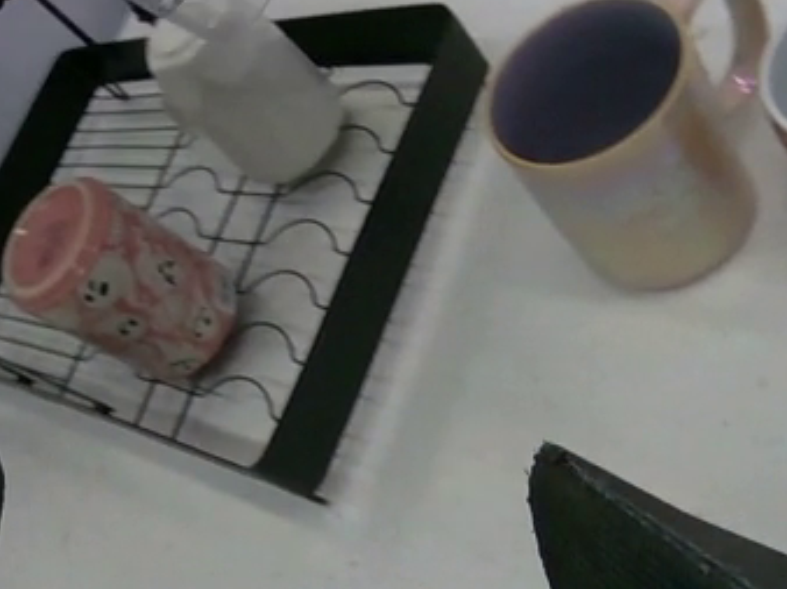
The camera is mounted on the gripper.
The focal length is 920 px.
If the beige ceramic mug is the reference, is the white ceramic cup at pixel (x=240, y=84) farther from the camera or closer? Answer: farther
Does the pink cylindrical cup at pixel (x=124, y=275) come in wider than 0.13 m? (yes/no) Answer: No
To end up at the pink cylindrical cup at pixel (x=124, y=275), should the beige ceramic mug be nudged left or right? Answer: left
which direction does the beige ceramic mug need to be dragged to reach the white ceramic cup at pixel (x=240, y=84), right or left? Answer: left
